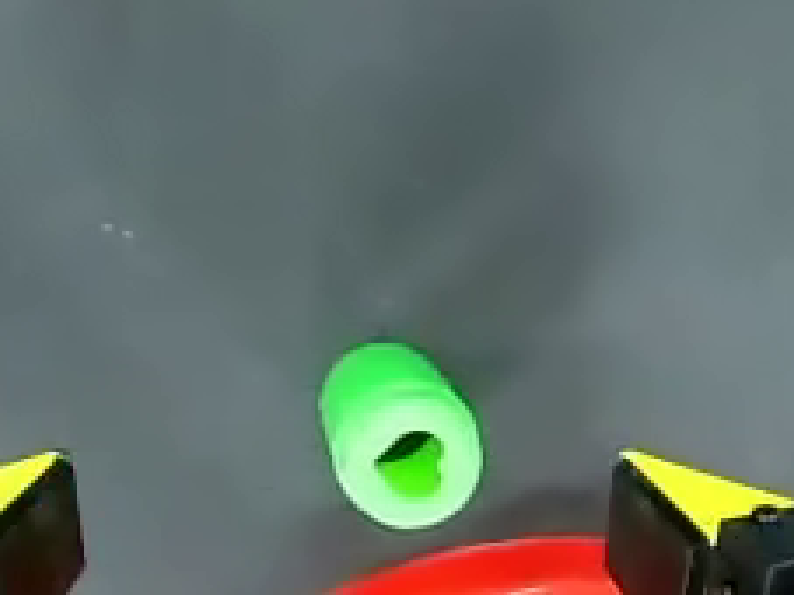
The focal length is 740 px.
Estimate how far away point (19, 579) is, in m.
0.079
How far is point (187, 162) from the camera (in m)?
0.164
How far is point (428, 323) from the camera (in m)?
0.163
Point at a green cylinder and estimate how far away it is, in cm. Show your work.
Position in the image: (400, 432)
Edge pixels: (332, 467), (464, 402)
Size in pixels = √((464 - 332)² + (467 - 402)²) = 147 px
Real size ≈ 2.3 cm
Distance from the camera = focal length · real size / size in pixels = 740 · 2.3 / 147 = 11.6 cm
